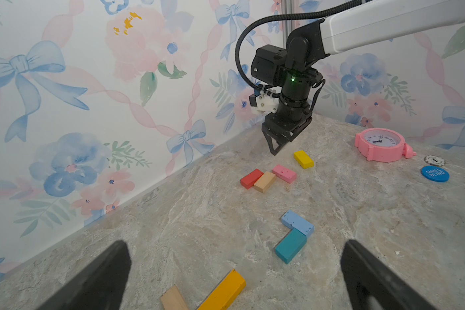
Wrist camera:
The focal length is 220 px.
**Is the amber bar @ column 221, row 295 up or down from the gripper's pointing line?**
In the gripper's own frame, pointing straight at the amber bar @ column 221, row 295 requires the gripper to move down.

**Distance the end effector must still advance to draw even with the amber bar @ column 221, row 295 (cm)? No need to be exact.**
Counting only the direction the gripper points, the amber bar @ column 221, row 295 is ahead of the jaw tips by 14 cm.

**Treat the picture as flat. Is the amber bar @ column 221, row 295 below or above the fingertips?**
The amber bar @ column 221, row 295 appears below the fingertips in the picture.

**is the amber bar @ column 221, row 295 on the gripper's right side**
no

